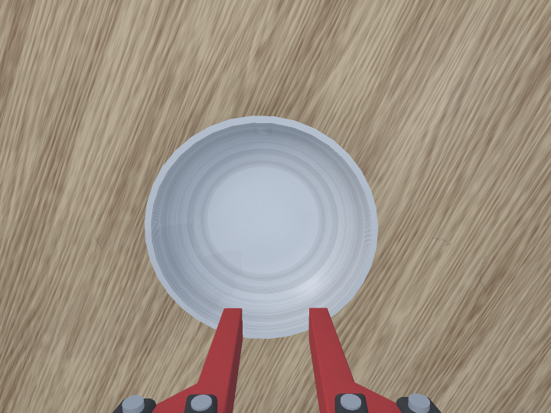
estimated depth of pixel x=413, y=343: 22.8 cm
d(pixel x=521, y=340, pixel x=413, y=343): 6.0 cm
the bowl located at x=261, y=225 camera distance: 20.8 cm
